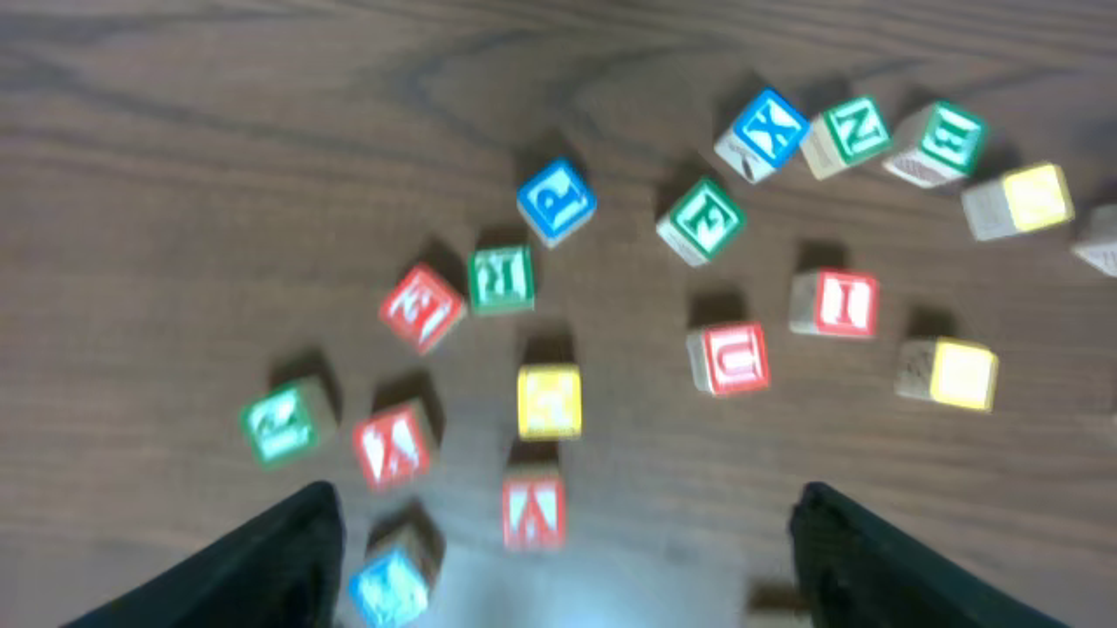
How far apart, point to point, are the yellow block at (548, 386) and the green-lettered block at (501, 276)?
About 5.8 cm
